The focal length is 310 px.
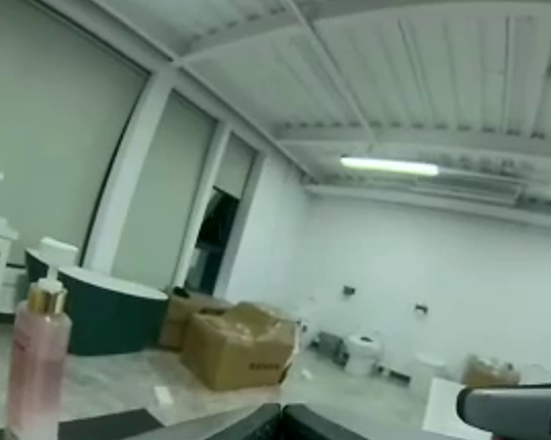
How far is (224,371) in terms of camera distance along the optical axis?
212.6 cm

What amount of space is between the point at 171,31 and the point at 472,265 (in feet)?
14.668

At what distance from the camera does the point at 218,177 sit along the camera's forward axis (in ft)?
12.664

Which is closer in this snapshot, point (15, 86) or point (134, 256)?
point (15, 86)

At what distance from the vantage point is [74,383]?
1528 millimetres

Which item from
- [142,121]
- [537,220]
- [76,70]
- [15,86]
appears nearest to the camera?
[15,86]

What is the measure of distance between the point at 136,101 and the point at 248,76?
1.183 metres

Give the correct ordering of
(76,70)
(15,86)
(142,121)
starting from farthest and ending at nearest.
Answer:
(142,121) > (76,70) > (15,86)

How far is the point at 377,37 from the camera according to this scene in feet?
7.146

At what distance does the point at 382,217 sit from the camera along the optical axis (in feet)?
14.916

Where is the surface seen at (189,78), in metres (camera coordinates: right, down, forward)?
(-0.920, -1.544, 3.178)

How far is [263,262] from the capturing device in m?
4.442

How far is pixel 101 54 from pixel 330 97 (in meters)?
2.267

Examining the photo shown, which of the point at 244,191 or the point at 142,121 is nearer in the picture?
the point at 142,121

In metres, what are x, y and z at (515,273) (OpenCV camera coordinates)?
(3.150, 0.632, 3.423)

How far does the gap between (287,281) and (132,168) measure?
10.130ft

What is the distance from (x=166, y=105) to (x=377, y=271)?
138.42 inches

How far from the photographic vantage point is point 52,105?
220.0 cm

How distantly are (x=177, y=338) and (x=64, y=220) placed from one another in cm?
146.2

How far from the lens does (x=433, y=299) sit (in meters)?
3.861

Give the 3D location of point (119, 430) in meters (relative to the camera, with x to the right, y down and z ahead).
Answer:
(-0.224, 0.295, 0.351)

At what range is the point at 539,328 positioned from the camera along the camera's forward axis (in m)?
3.065

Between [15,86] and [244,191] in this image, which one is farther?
[244,191]
